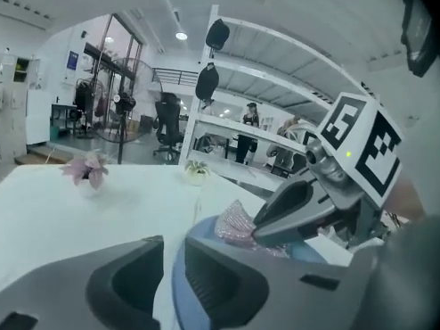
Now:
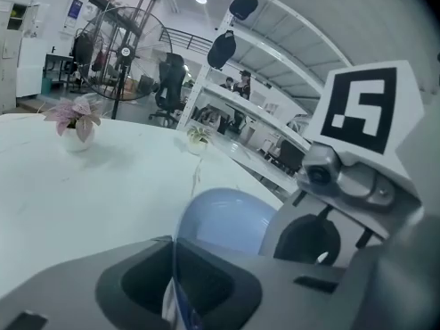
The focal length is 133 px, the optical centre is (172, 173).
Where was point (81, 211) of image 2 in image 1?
[99, 247]
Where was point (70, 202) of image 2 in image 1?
[89, 239]
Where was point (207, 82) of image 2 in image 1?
[200, 114]
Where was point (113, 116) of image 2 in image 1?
[119, 157]
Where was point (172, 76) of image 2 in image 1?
[168, 113]
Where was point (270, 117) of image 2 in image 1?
[265, 133]
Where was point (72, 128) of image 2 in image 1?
[86, 179]
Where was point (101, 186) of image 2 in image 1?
[114, 225]
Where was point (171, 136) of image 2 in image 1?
[171, 172]
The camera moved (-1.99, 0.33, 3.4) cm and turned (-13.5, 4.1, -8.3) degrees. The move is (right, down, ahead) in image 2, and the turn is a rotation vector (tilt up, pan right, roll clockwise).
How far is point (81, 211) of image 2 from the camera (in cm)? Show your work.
In image 1: (99, 247)
Lens distortion: too large to triangulate
Depth by eye: about 12.5 cm
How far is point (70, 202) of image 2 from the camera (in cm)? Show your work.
In image 1: (89, 239)
Lens distortion: too large to triangulate
Depth by eye: about 12.7 cm
